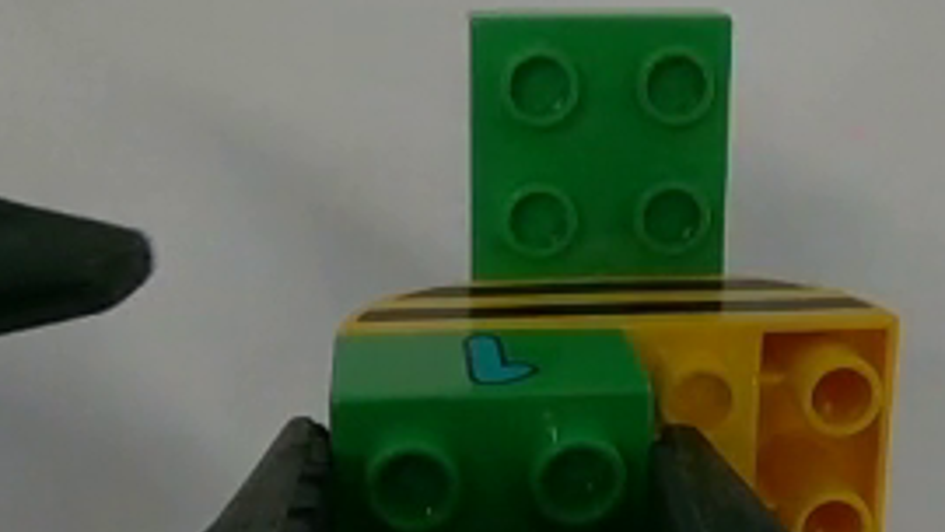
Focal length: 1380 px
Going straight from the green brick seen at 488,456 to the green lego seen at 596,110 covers 1.9 inches.
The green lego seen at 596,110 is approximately 1.2 inches in width.
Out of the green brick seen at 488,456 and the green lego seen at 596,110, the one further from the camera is the green lego.
